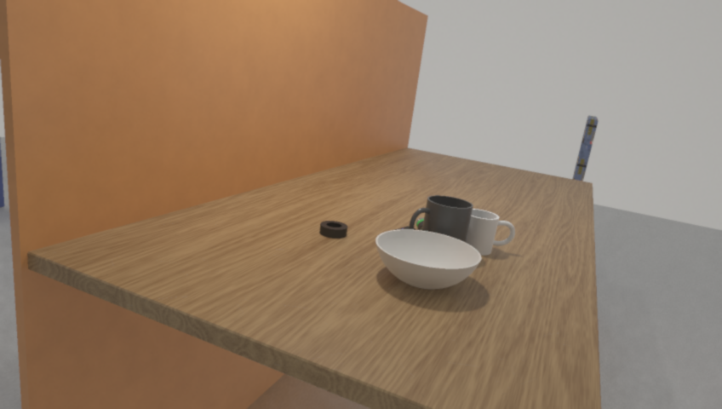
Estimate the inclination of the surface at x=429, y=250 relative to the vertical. 36 degrees
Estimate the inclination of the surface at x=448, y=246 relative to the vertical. 26 degrees
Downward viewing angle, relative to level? 15 degrees
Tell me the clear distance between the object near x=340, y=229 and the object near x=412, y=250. 5.1 inches
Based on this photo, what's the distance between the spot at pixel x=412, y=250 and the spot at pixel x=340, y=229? 6.3 inches
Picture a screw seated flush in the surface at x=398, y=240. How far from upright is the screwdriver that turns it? 63 degrees
